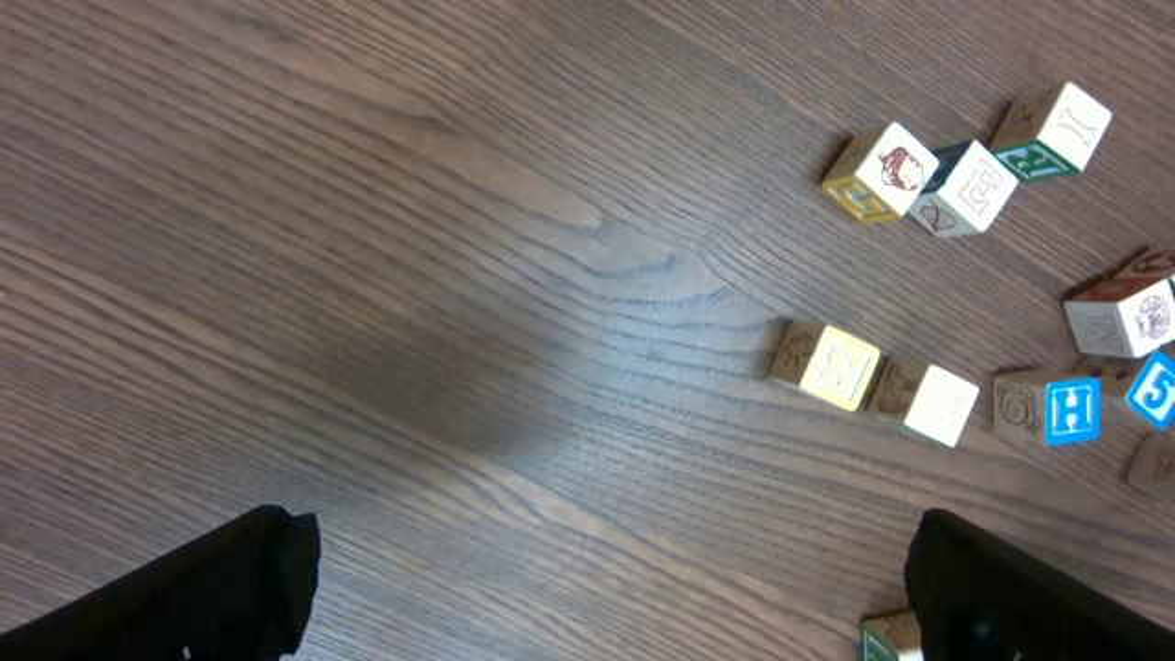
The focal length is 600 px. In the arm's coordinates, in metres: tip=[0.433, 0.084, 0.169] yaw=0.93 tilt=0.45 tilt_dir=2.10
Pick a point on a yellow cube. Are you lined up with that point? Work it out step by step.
Yellow cube: pixel (827, 360)
Spot straight below the gripper: (516, 390)
Error right in the picture ≈ 0.132 m
Error up in the picture ≈ 0.015 m
Picture right, in the arm's axes = (cos(yaw), sin(yaw)) = (cos(0.93), sin(0.93)) = (0.598, 0.802)
Picture up, in the arm's axes = (-sin(yaw), cos(yaw)) = (-0.802, 0.598)
Move = error right × picture right + error up × picture up = 0.132 × (0.598, 0.802) + 0.015 × (-0.802, 0.598) = (0.067, 0.115) m
Target = tip + move = (0.433, 0.084) + (0.067, 0.115) = (0.500, 0.199) m
Distance to move = √(0.067² + 0.115²) = 0.133 m
Lined up (within 0.02 m)? 0.133 ≥ 0.02, so no
